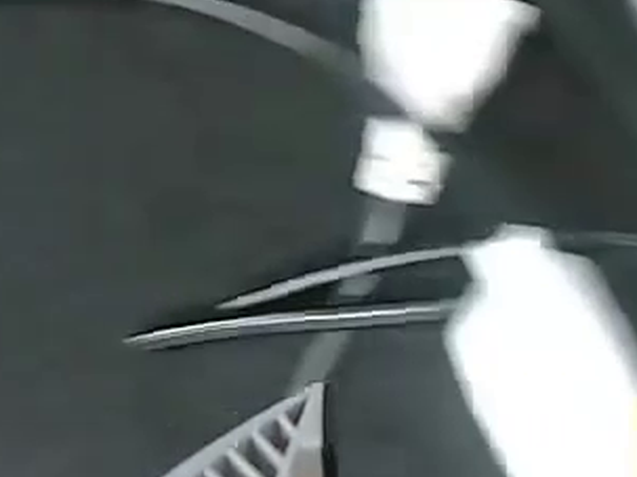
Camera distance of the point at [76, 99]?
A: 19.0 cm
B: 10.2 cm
A
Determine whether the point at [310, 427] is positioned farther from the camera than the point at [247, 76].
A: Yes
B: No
B
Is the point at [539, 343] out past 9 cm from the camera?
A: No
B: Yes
B
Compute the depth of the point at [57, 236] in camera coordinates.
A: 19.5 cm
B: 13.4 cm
A
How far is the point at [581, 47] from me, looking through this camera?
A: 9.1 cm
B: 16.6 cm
B
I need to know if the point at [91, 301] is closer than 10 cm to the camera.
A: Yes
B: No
B
